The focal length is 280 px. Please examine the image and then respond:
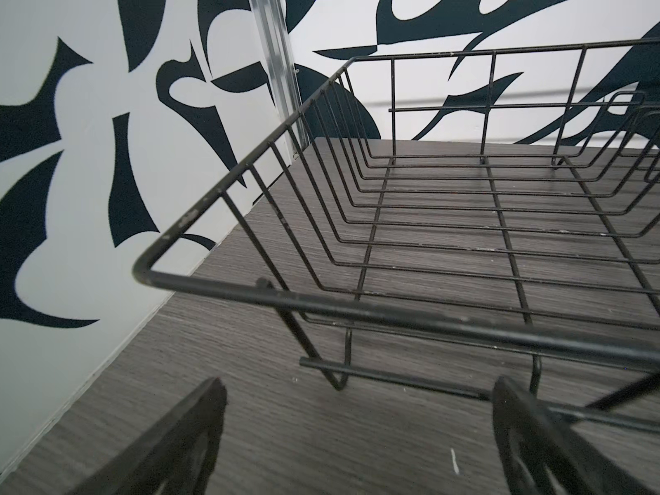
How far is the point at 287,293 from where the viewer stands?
0.08 meters

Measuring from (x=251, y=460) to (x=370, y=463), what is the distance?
0.203 ft

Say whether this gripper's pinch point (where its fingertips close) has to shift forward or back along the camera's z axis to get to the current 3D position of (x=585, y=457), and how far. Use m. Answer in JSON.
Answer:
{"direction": "back", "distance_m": 0.038}

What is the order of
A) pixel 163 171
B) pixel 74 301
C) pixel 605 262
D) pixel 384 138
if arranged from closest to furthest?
pixel 605 262
pixel 74 301
pixel 163 171
pixel 384 138

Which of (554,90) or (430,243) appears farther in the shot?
(554,90)

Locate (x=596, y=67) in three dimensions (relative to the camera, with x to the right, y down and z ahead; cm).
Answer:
(33.4, -21.2, 31.0)

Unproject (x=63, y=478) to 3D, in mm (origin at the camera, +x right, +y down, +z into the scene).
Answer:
(-136, 111, 159)

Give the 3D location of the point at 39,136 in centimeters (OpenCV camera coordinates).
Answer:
(-21.7, -7.9, 22.4)

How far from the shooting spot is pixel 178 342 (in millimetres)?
207

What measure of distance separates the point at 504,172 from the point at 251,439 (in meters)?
0.35

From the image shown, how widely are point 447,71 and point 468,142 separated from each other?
3.90 inches

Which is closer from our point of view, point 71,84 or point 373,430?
point 373,430

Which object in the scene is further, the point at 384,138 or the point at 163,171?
the point at 384,138

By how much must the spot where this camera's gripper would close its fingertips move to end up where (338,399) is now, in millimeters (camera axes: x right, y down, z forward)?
(-3, 34, 65)

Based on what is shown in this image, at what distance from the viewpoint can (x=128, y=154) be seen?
0.923 feet

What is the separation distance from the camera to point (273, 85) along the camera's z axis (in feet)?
1.48

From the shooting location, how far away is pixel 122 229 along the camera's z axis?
0.940 feet

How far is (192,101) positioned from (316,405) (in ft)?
1.10

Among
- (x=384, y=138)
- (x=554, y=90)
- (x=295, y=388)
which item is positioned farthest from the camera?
(x=384, y=138)

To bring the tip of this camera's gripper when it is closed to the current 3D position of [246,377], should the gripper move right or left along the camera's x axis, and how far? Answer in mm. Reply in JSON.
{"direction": "left", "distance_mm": 59}

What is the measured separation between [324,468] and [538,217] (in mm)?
255

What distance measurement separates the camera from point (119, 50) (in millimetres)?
259

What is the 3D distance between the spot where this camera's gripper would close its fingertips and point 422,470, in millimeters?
75

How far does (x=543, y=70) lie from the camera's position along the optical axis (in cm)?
33.2

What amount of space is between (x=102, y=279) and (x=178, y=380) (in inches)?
6.14

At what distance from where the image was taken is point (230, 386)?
0.18 metres

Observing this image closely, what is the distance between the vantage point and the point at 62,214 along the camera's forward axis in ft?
0.80
